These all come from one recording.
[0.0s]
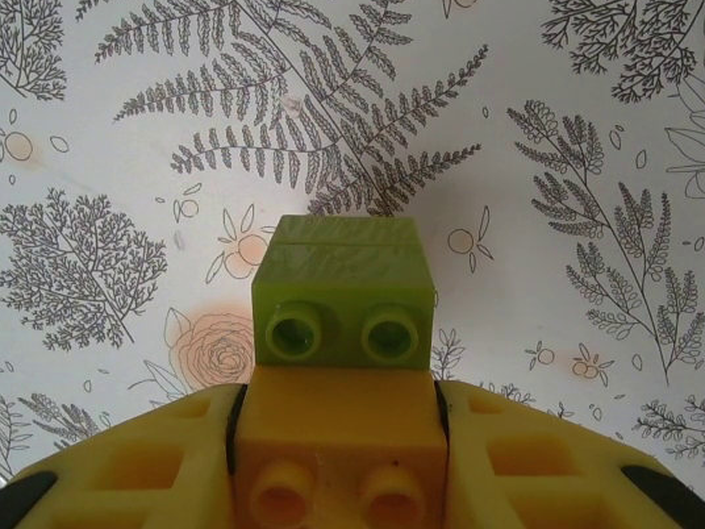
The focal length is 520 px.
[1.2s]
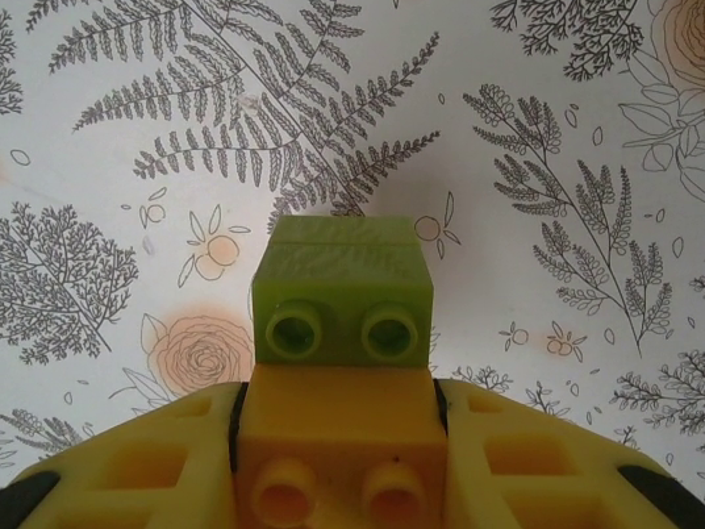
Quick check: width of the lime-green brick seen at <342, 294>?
32 millimetres
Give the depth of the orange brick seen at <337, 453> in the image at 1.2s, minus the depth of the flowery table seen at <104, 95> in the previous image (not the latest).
-80 millimetres
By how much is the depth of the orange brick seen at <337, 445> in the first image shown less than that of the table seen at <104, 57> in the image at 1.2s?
75 millimetres
